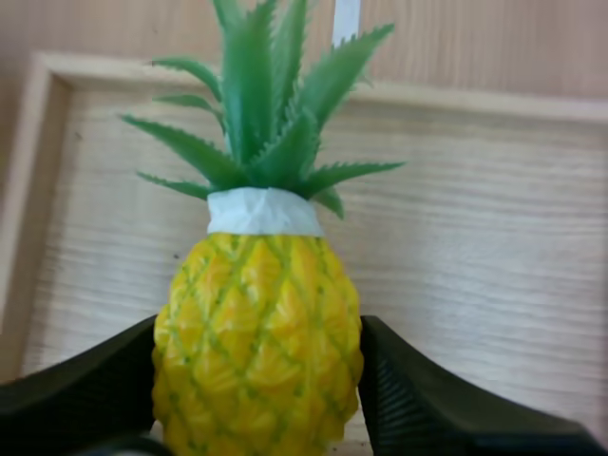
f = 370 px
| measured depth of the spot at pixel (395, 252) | 155 mm |
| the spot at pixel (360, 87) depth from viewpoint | 148 mm |
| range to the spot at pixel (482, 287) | 152 mm |
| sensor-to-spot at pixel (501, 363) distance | 149 mm |
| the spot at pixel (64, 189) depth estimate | 163 mm |
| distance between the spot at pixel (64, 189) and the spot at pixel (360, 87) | 137 mm |
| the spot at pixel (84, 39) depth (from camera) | 179 mm |
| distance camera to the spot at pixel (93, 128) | 165 mm |
